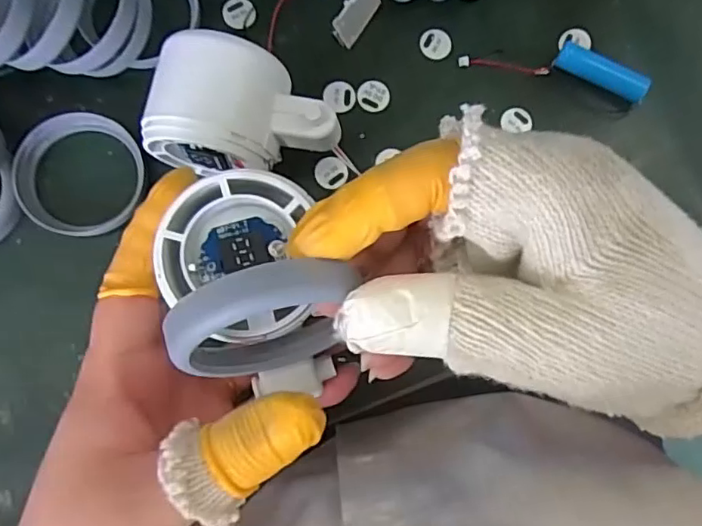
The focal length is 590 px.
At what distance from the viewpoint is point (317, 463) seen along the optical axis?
29.8cm

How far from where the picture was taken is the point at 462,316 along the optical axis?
0.519 feet

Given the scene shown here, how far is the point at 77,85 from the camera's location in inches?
12.19

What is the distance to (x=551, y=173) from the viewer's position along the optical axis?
0.150 metres

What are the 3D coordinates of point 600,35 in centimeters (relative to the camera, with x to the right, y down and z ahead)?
(13.7, -12.6, 31.4)

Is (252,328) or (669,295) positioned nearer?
(669,295)

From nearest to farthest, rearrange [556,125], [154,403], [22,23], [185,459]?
1. [185,459]
2. [154,403]
3. [22,23]
4. [556,125]

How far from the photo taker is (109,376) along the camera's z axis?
0.683ft

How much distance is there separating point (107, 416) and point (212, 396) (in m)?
0.044

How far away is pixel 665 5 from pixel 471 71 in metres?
0.120

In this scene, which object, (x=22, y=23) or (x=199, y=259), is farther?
(x=22, y=23)

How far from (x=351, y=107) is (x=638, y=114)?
158 mm

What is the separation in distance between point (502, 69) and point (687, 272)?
0.194 metres

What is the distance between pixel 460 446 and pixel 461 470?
0.080 feet

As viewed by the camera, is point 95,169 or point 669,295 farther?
point 95,169

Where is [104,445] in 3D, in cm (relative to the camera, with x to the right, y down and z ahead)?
(-7.8, 5.8, 19.9)

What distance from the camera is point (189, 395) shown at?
23.1cm

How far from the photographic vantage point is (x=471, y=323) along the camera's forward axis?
0.517 feet

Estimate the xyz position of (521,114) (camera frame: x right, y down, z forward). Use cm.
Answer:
(9.2, -8.0, 31.3)

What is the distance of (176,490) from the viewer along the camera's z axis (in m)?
0.179

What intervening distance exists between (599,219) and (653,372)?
0.046 meters

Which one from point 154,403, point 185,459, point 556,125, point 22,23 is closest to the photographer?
point 185,459

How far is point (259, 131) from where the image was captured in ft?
0.869
